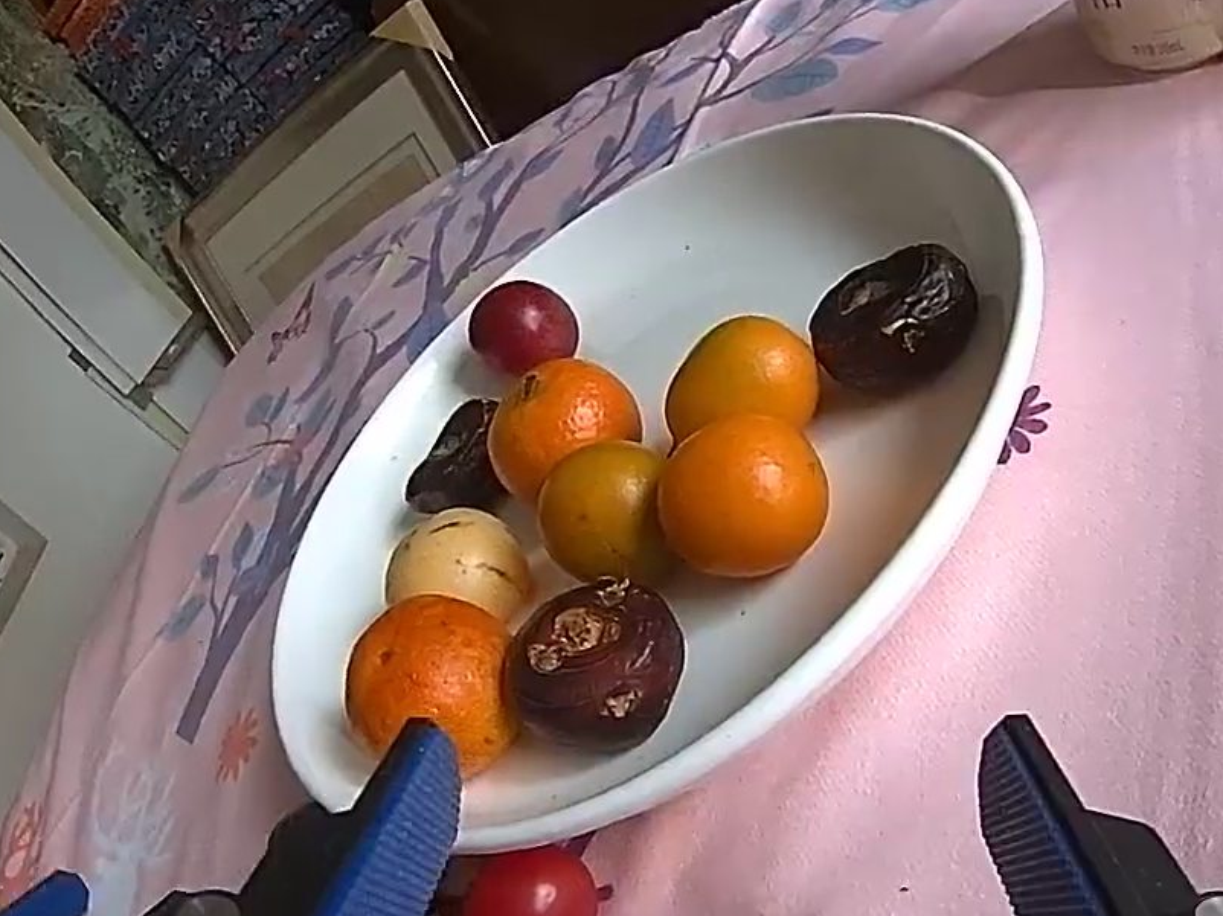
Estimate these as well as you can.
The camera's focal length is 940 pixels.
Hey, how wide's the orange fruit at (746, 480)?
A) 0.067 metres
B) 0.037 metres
B
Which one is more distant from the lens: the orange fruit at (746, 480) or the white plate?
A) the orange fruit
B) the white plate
B
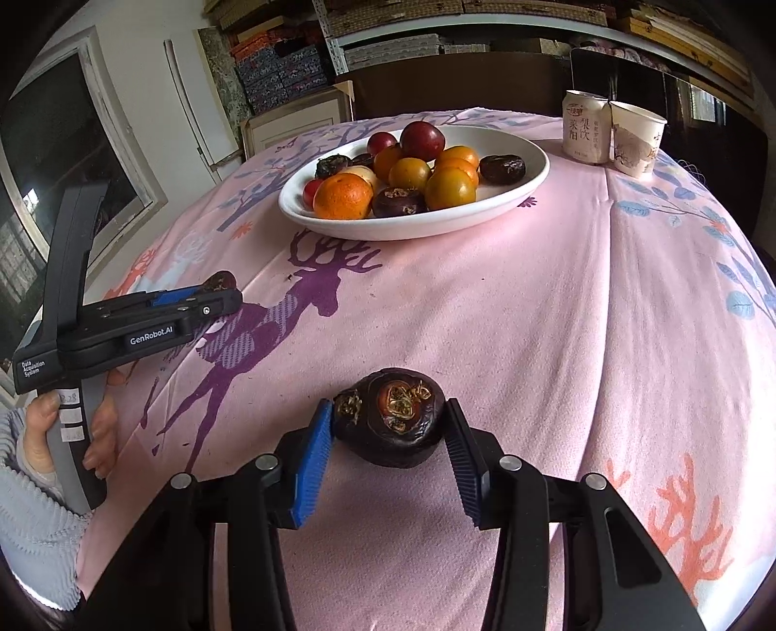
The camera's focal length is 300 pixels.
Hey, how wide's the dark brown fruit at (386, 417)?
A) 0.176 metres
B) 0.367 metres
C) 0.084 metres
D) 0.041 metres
D
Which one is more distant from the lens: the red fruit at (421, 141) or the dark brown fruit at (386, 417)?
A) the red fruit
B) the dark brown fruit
A
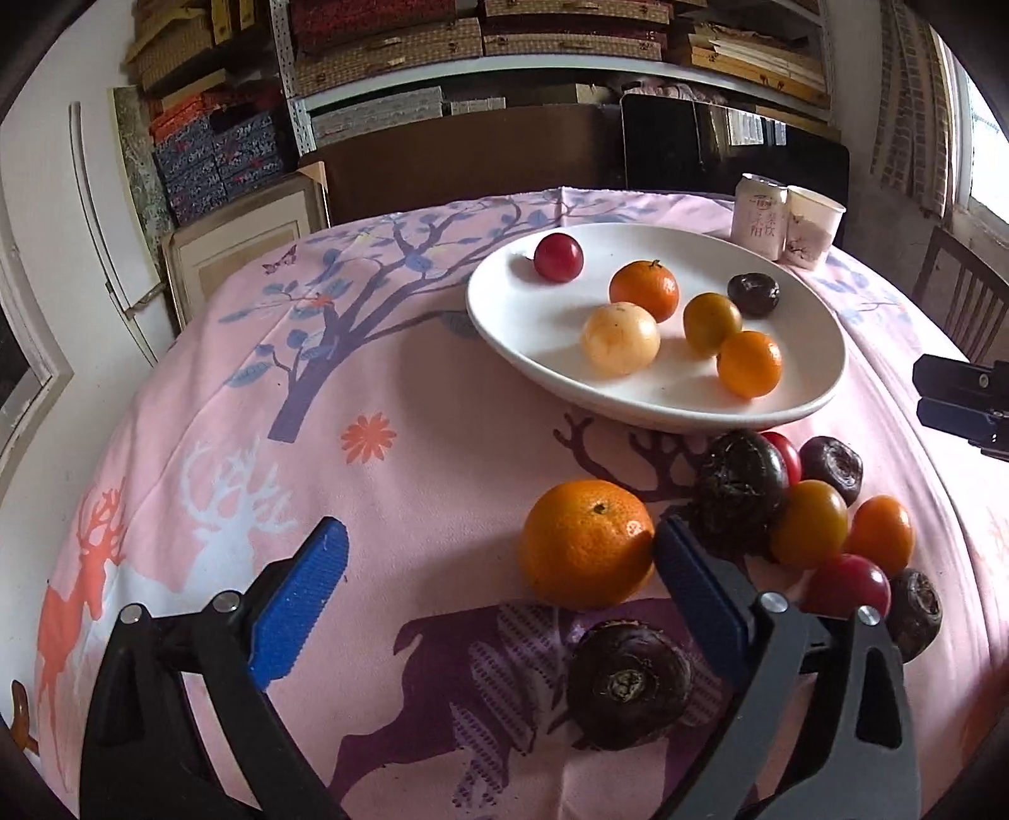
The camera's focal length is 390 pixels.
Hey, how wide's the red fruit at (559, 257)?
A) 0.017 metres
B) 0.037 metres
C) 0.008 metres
B
